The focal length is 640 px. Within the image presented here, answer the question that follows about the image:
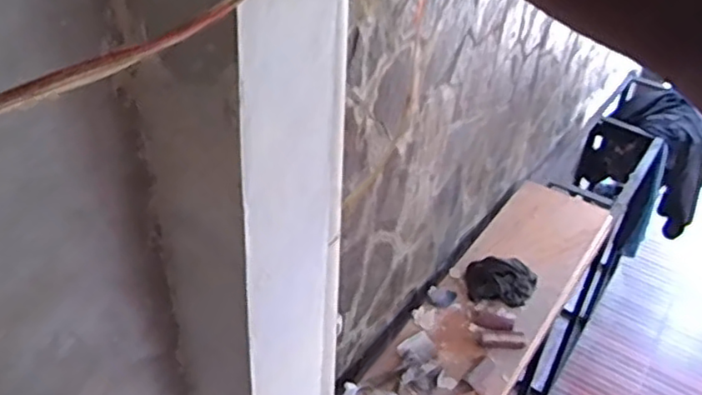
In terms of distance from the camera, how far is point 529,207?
2.098 meters

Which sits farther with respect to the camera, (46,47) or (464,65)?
(464,65)

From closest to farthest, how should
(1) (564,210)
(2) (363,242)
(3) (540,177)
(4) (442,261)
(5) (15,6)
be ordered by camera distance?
(5) (15,6) → (2) (363,242) → (4) (442,261) → (1) (564,210) → (3) (540,177)

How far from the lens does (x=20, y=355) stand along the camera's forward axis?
0.713m

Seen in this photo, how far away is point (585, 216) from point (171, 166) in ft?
5.617

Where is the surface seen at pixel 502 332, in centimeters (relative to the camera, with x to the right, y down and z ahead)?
(39.5, 35.3, 166.9)

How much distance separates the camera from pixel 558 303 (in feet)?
5.811

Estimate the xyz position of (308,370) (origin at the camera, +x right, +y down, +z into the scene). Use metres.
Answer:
(-0.071, 0.286, 1.056)

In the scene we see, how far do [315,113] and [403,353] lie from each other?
3.291 ft

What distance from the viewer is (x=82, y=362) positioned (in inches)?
31.28

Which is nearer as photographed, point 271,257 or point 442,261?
point 271,257

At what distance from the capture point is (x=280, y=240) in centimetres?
78.1

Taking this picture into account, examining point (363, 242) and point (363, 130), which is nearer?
point (363, 130)

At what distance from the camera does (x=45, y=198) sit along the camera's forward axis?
0.663 m

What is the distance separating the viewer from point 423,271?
1708 mm

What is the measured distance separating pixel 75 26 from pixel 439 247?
51.95 inches

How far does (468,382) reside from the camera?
151.4cm

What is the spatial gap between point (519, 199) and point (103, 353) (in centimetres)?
159.6

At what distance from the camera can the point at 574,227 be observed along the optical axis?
6.879 ft

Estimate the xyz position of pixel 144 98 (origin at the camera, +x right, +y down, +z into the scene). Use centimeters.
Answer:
(-22.1, -10.6, 68.4)

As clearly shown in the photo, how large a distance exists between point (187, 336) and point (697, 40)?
79.3cm

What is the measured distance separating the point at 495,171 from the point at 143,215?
1354 mm

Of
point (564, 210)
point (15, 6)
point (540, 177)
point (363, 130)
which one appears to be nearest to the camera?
point (15, 6)
